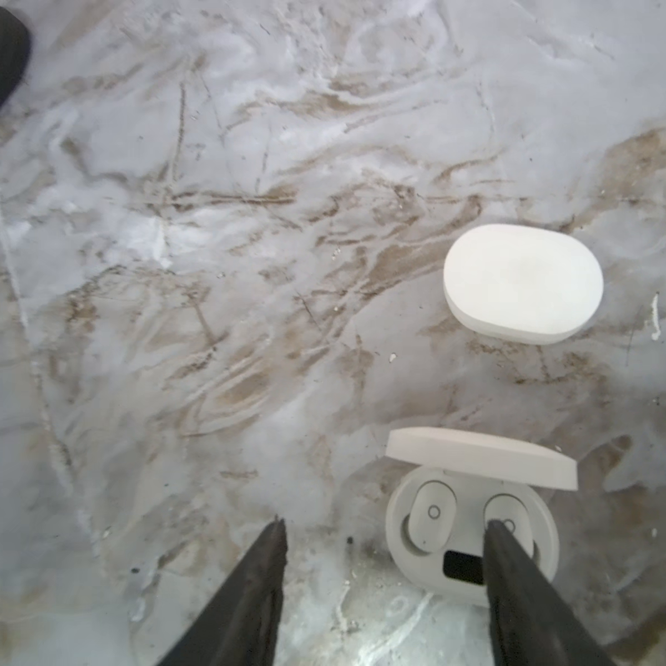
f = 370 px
Lining up with the lid — what's the left/right and up/down move for the gripper in cm?
Answer: 2.9 cm right and 1.1 cm up in the gripper's frame.
how far left-right is the open charging case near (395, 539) relative to the hand
Use cm.
Answer: Probably 0.6 cm right.
What distance is the lid from the camera at in cm?
Answer: Maybe 10.5 cm.
distance camera the open charging case
Use cm.
Answer: Roughly 13.6 cm.
